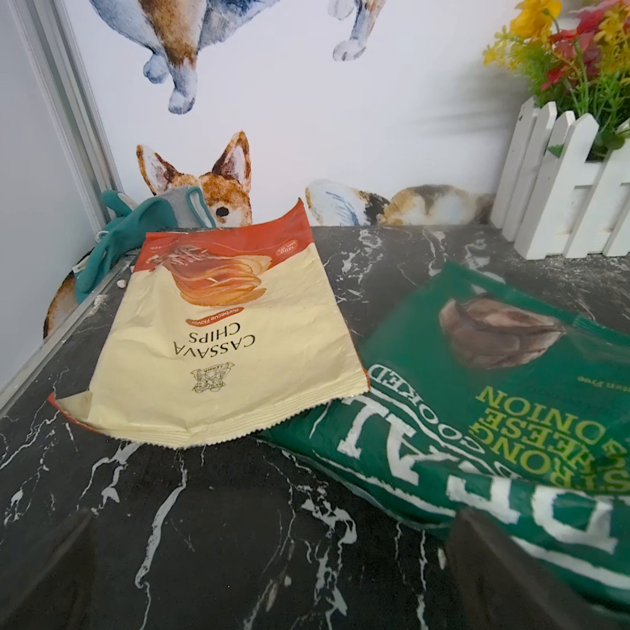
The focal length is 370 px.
sideways offset the red-lettered kraft CHIPS bag located at (x=227, y=350) vs gripper

4.0 cm left

Tell me if the dark green REAL bag located at (x=523, y=414) is further right than the fingers. Reply YES or NO.

YES

what's the forward distance to the dark green REAL bag located at (x=523, y=414) from the fingertips along the gripper's axis

approx. 9.0 cm

